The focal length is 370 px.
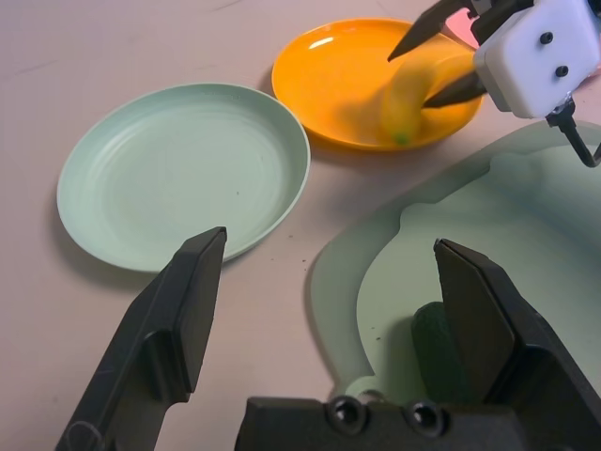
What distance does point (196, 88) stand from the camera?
1.166 ft

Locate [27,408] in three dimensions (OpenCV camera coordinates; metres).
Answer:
(-0.174, 0.115, 0.234)

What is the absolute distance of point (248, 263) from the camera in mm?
280

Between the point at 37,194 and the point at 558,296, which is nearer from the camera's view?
the point at 558,296

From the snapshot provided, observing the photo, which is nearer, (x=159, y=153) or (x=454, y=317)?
(x=454, y=317)

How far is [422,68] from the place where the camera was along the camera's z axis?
312mm

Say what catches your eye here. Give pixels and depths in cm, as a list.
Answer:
- curved yellow toy banana (413, 95): 31.5 cm

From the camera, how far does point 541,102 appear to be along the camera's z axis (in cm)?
18.6

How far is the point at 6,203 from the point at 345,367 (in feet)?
1.09

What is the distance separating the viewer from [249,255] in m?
0.28

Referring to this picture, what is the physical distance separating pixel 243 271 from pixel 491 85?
7.78 inches

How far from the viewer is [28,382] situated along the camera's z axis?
24.3 centimetres

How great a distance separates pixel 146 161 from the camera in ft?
1.08

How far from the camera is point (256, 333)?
249 millimetres

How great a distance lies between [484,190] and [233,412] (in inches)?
9.79

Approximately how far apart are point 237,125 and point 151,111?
8.4 centimetres

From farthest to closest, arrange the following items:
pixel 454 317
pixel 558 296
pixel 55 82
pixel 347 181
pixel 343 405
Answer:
1. pixel 55 82
2. pixel 347 181
3. pixel 558 296
4. pixel 454 317
5. pixel 343 405

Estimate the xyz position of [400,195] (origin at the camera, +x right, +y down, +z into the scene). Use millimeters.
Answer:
(82, -26, 302)
